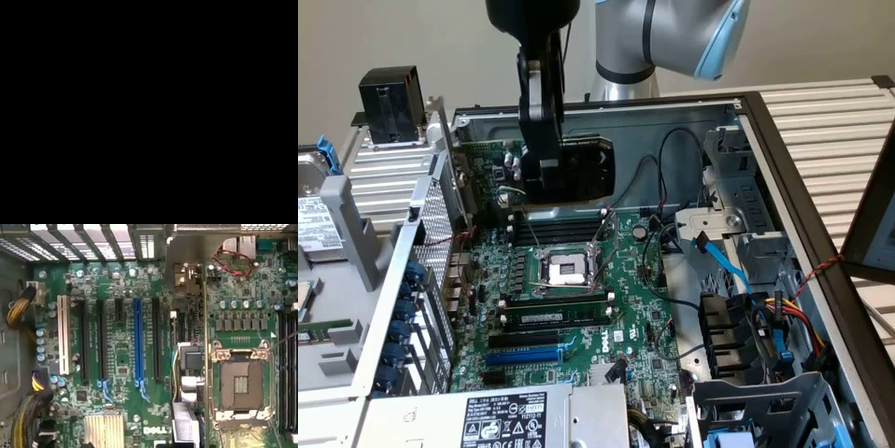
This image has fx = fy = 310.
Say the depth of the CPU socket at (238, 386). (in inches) approximately 13.5 inches
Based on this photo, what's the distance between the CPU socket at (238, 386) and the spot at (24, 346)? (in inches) approximately 9.5 inches
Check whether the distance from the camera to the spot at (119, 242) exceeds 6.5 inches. yes
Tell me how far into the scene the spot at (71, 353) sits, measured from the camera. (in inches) approximately 13.7 inches
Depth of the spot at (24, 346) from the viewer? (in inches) approximately 13.0 inches
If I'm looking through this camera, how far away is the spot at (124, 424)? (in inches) approximately 13.7 inches
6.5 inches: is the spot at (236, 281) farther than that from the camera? yes
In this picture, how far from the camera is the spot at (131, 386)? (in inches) approximately 13.7 inches
